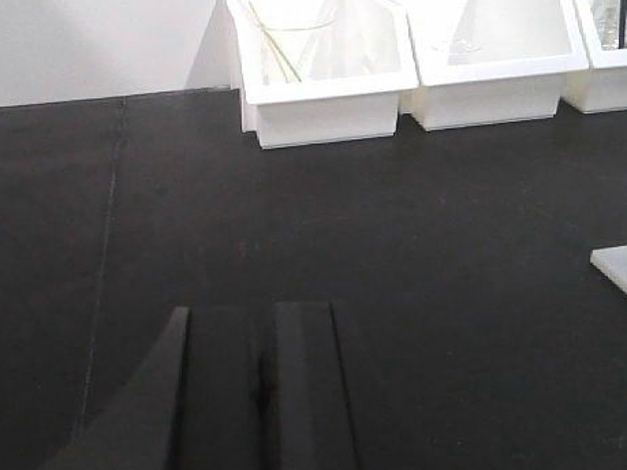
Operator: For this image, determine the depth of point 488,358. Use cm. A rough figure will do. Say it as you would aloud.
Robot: thirty-nine centimetres
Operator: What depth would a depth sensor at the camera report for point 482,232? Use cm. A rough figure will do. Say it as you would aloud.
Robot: fifty centimetres
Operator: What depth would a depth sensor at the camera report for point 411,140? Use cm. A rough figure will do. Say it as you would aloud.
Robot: sixty-four centimetres
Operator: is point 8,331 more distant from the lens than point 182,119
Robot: no
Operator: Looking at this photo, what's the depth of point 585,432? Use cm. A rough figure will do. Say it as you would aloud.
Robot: thirty-four centimetres
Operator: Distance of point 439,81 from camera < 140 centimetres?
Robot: yes
